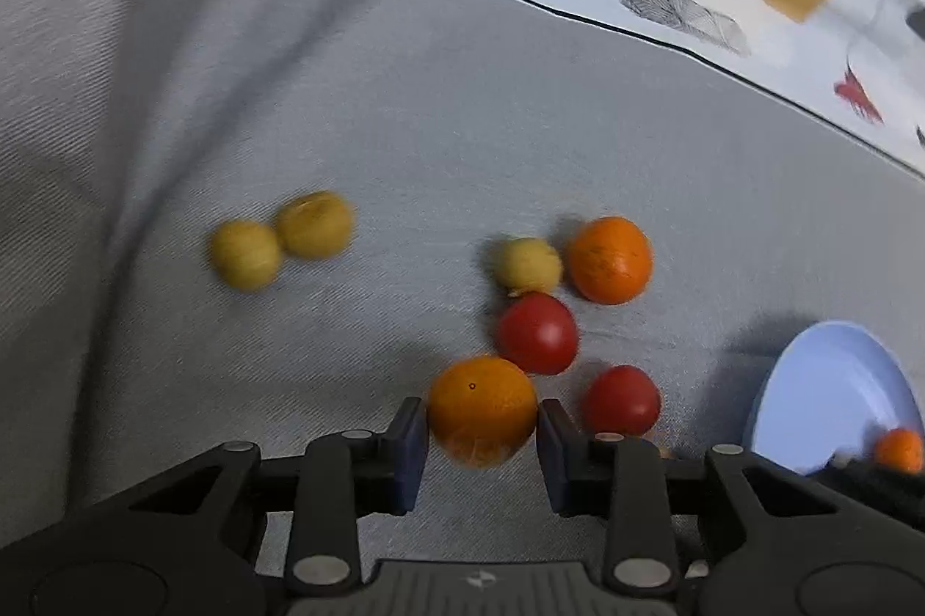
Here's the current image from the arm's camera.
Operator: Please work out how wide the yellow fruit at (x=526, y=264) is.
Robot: 2.8 centimetres.
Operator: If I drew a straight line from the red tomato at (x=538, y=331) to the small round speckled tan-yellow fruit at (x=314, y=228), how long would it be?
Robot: 9.4 centimetres.
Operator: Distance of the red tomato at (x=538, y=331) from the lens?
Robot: 21.0 centimetres.
